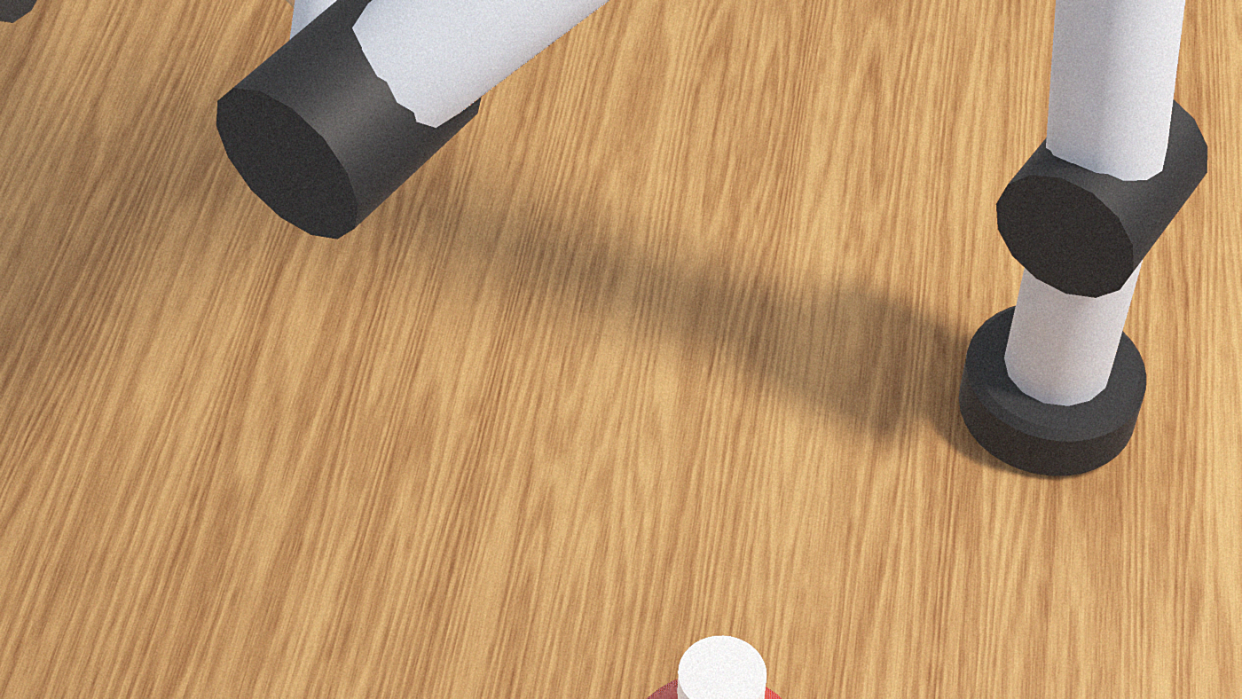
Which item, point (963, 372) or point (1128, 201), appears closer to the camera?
point (1128, 201)

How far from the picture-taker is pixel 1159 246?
110.5 cm

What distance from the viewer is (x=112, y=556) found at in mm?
982

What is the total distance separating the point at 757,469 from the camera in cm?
101.5

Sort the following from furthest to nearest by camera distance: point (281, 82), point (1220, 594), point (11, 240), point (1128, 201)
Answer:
1. point (11, 240)
2. point (1220, 594)
3. point (1128, 201)
4. point (281, 82)

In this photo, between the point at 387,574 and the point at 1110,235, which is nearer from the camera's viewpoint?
the point at 1110,235

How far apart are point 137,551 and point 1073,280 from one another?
0.435 metres

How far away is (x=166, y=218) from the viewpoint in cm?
111.4

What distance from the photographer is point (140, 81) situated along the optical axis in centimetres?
117.8

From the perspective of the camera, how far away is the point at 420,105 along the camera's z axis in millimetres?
740

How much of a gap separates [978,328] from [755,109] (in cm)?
20.7

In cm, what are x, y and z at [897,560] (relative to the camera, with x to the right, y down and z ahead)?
(12.6, 9.6, 98.3)

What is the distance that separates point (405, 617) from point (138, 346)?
0.688ft

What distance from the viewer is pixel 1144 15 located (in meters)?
0.821

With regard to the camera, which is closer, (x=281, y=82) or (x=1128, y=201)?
(x=281, y=82)

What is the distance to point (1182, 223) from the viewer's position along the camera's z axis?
1.115 metres

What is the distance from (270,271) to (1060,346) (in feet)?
1.299

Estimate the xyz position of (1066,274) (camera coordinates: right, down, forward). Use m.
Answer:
(0.188, -0.032, 0.914)

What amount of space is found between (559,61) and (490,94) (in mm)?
45

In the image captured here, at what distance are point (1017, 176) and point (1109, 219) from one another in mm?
43

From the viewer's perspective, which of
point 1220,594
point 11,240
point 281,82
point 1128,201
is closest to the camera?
point 281,82

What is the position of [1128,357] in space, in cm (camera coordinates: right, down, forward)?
(23.7, 0.4, 101.3)

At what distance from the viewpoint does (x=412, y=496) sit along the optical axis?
3.295 ft
